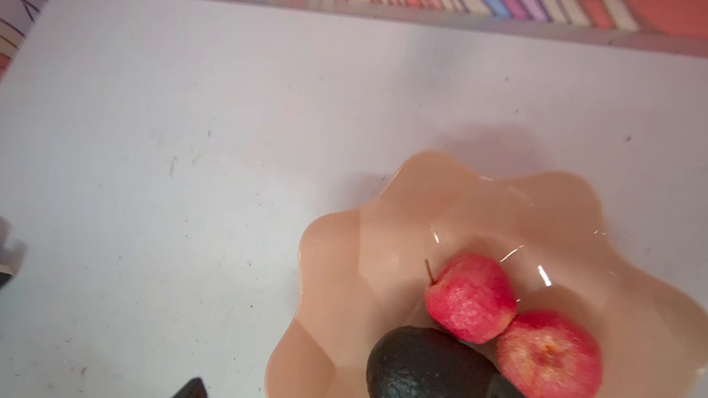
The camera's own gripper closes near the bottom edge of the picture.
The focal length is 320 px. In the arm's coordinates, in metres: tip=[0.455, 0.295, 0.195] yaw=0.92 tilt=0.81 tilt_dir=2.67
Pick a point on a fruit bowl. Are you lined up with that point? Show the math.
Fruit bowl: pixel (337, 263)
Going straight down, the gripper lands at: (375, 355)
Gap right in the picture ≈ -0.027 m
Gap up in the picture ≈ 0.060 m
Picture right, in the arm's axes = (cos(yaw), sin(yaw)) = (cos(0.92), sin(0.92)) = (0.606, 0.796)
Picture up, in the arm's axes = (-sin(yaw), cos(yaw)) = (-0.796, 0.606)
Move = gap right × picture right + gap up × picture up = -0.027 × (0.606, 0.796) + 0.060 × (-0.796, 0.606) = (-0.064, 0.015) m
Target = tip + move = (0.455, 0.295) + (-0.064, 0.015) = (0.391, 0.310) m
Length of the move = √((-0.064)² + 0.015²) = 0.066 m
Lined up (within 0.02 m)? 0.066 ≥ 0.02, so no
